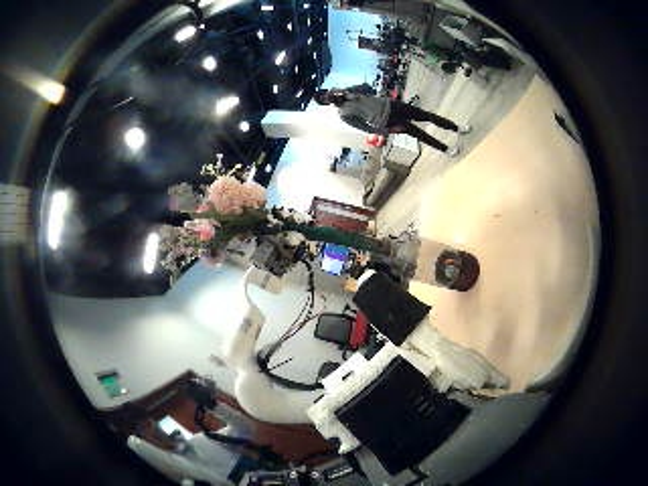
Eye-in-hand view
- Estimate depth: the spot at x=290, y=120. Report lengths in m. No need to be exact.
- 3.2 meters
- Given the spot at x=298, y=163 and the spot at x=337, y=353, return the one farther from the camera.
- the spot at x=298, y=163
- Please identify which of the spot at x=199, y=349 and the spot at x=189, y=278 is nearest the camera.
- the spot at x=199, y=349
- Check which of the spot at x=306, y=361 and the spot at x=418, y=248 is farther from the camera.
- the spot at x=306, y=361
